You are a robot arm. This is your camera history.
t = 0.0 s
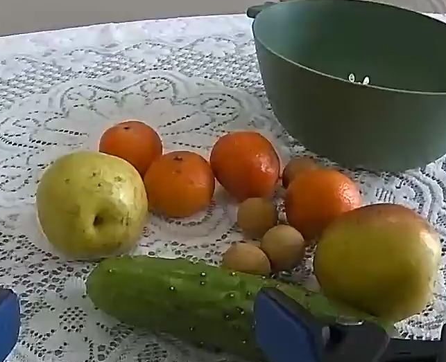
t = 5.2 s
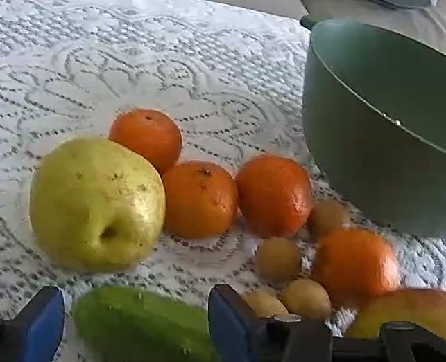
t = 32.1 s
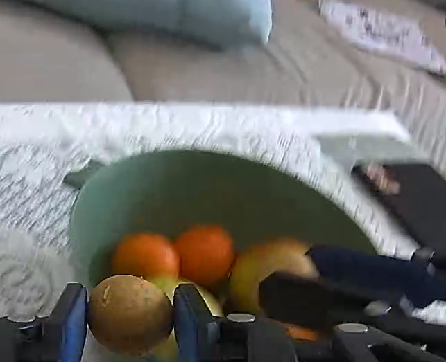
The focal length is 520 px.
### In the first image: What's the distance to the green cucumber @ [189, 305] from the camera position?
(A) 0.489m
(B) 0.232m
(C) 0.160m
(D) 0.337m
B

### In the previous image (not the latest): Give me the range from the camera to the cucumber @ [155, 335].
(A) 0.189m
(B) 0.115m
A

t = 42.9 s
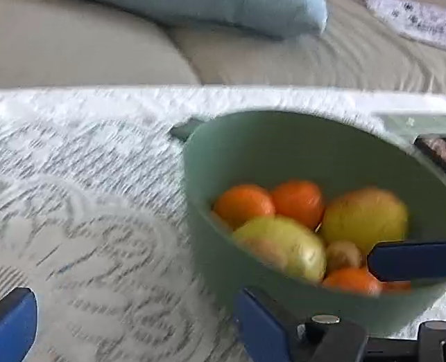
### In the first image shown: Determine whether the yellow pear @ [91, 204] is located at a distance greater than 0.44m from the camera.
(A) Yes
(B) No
B

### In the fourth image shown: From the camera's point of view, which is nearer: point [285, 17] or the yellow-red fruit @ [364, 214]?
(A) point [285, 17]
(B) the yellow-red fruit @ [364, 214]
B

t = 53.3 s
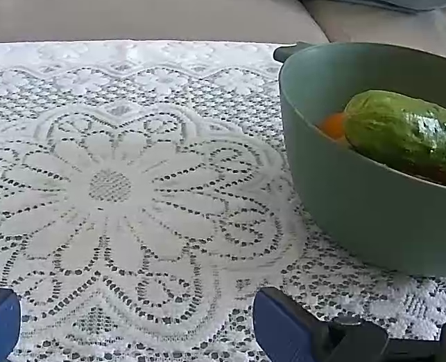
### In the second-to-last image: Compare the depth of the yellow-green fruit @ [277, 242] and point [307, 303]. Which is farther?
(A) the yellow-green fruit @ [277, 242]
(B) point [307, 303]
A

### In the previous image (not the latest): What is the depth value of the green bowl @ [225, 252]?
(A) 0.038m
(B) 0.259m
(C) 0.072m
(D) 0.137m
B

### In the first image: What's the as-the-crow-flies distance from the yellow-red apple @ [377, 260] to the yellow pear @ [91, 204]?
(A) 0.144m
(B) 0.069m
A

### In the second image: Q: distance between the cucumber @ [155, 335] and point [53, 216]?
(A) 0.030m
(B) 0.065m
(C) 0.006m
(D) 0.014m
B

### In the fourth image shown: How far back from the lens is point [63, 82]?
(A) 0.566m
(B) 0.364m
A

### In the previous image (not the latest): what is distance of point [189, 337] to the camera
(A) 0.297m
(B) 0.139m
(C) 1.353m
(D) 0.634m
A

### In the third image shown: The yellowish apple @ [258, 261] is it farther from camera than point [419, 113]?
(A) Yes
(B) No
B

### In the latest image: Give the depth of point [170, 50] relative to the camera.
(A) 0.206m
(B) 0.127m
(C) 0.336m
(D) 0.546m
D

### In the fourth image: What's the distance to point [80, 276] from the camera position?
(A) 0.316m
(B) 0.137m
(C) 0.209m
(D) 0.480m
A

